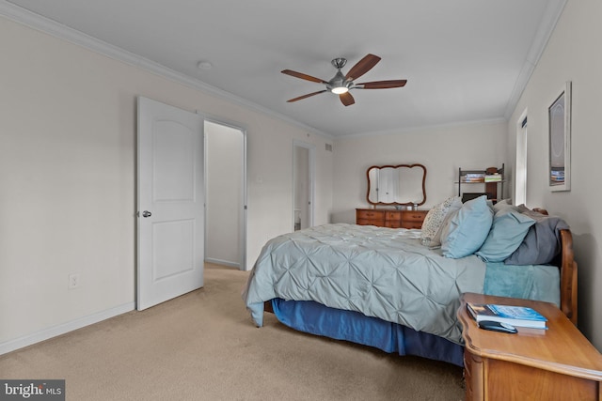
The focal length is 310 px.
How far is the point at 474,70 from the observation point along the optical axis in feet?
10.6

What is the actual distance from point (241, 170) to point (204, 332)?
8.02 feet

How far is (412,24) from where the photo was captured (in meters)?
2.36

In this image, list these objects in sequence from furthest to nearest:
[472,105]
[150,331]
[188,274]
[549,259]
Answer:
[472,105] > [188,274] > [150,331] > [549,259]

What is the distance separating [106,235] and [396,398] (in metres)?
2.64

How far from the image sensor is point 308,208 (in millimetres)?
6227

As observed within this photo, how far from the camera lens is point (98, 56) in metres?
2.69

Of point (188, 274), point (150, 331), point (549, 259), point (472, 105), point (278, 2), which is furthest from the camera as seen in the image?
point (472, 105)

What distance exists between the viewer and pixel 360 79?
3.42 metres

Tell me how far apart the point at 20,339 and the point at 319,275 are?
2214 mm

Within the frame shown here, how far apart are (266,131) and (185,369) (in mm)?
3581

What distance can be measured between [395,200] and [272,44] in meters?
4.19

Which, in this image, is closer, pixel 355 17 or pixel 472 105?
pixel 355 17

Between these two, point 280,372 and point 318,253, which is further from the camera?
point 318,253

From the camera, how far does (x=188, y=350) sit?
2213 millimetres

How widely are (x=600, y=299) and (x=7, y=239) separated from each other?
11.8 feet

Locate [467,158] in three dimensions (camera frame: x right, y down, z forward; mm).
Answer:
(2930, -747, 5414)

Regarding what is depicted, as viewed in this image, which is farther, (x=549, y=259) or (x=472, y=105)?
(x=472, y=105)

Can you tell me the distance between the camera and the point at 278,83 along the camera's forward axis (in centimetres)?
359

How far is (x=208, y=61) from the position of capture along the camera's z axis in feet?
9.96

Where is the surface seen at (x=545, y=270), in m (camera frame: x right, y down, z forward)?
(1.38, 0.40, 1.73)

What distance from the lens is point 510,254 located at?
1.86 metres

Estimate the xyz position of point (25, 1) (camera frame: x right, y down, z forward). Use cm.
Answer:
(-190, -138, 212)
